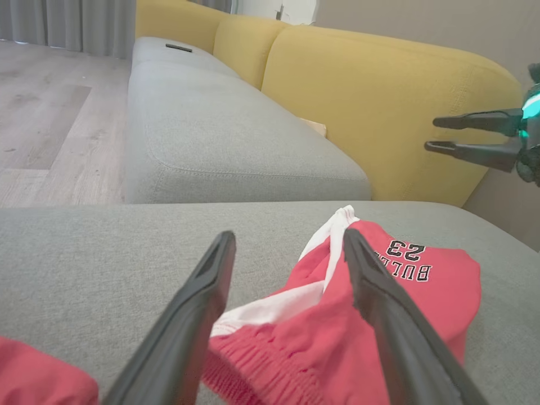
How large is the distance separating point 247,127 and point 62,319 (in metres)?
0.57

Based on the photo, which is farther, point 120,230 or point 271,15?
point 271,15

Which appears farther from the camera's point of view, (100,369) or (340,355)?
(100,369)

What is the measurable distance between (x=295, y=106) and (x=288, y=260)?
1030 millimetres

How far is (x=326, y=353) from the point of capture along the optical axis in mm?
116

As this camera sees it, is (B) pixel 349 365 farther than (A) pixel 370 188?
No

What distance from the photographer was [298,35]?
4.029ft

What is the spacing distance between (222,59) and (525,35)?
1907 mm

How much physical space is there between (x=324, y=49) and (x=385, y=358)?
113.8 cm

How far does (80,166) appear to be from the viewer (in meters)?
1.04

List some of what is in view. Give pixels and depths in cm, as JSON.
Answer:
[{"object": "waistband", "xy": [265, 359], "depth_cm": 10.8}, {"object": "wooden floor", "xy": [12, 112], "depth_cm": 129.7}]

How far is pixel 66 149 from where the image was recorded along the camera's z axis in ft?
3.67

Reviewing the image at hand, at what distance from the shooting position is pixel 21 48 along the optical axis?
2.41m

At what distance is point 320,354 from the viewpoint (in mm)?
115

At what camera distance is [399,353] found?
0.191 ft

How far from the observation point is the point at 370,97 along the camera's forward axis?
0.79 m

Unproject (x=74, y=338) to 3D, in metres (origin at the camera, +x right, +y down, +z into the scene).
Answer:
(-0.118, 0.082, 0.165)

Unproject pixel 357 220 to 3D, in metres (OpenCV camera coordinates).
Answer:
(0.116, 0.024, 0.357)
